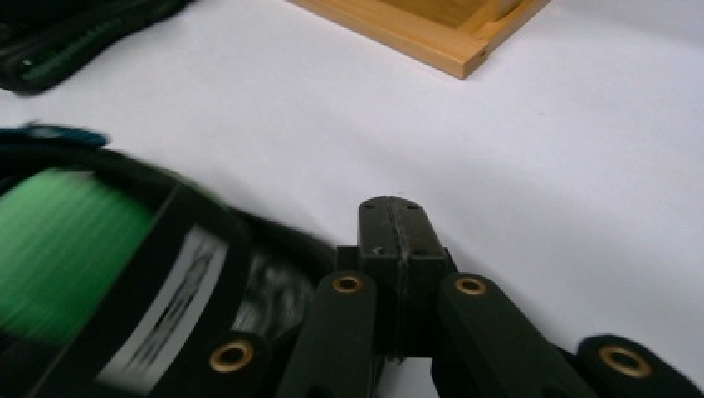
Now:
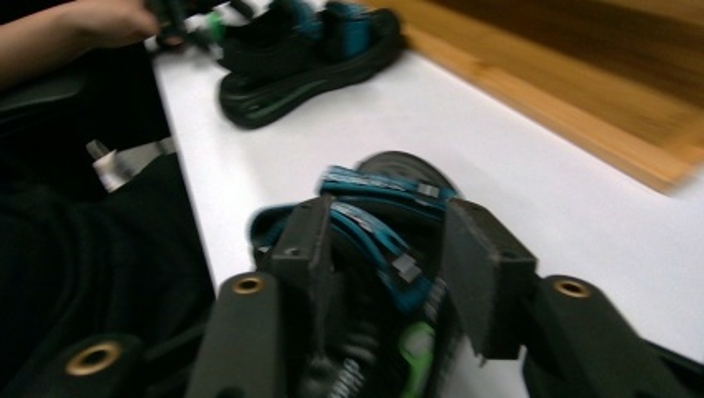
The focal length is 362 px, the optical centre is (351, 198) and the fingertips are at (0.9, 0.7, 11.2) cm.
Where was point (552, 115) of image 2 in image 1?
[356, 15]
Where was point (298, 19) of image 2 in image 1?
out of view
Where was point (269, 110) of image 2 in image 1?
[51, 66]
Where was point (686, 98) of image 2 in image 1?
out of view
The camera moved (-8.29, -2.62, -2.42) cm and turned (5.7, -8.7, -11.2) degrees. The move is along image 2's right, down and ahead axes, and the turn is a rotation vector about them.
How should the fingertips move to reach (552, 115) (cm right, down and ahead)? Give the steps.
Match in image 1: (356, 15)
Lens distortion: small
With the camera's turn undone = (356, 15) rotated by (-5.7, 8.7, 11.2) degrees = (441, 64)
Shift in x = 441 - 552 = -111 px
Pixels from centre = 441 - 351 = 90 px
Depth = (focal length × move right - pixels from centre × move ahead) / shift = (362 × (-8.29) - 90 × (-2.42)) / (-111) = (-3000.98 - (-217.8)) / (-111) = -2783.18 / (-111) = 25.1 cm
Right of the camera = (x - centre x) × depth / focal length = (552 - 351) × 25.1 / 362 = 13.9 cm
Down from the camera = (y - centre y) × depth / focal length = (115 - 198) × 25.1 / 362 = -5.8 cm
Offset = (right, down, depth) - fingertips = (13.9, -5.8, 25.1) - (0.9, 0.7, 11.2) = (13.0, -6.5, 13.9) cm
Between the fingers? no
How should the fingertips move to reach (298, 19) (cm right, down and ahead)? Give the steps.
Match in image 1: out of view, so can't triangulate
Estimated depth ≈ 29.0 cm
Right of the camera ≈ -4.3 cm
Down from the camera ≈ -14.5 cm
Offset = (right, down, depth) - fingertips = (-4.3, -14.5, 29.0) - (0.9, 0.7, 11.2) = (-5.2, -15.2, 17.8) cm
Between the fingers? no
